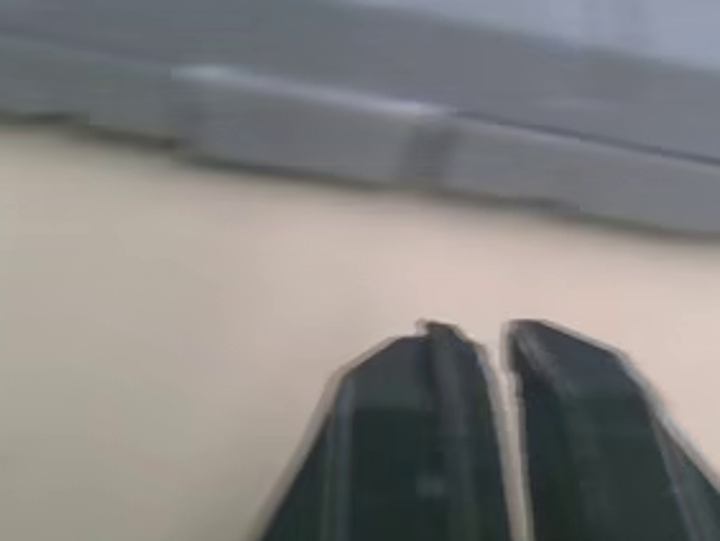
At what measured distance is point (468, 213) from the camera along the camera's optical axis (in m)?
0.168

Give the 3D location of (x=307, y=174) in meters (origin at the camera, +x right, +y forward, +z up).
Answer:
(-0.008, 0.167, 0.016)

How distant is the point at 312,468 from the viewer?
0.072 m

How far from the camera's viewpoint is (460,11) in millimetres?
141

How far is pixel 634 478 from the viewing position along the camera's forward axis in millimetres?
68

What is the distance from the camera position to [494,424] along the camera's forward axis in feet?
0.249

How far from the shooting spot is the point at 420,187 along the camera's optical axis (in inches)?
6.62

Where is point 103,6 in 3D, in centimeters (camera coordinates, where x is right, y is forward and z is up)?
(-3.7, 14.5, 3.8)

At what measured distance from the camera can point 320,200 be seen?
164 mm

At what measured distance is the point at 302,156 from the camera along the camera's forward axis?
0.162m

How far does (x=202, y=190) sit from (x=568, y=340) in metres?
0.089

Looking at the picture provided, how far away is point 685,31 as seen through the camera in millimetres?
147

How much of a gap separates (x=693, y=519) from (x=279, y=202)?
106mm

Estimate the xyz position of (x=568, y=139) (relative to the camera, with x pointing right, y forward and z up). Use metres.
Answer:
(0.033, 0.157, 0.021)
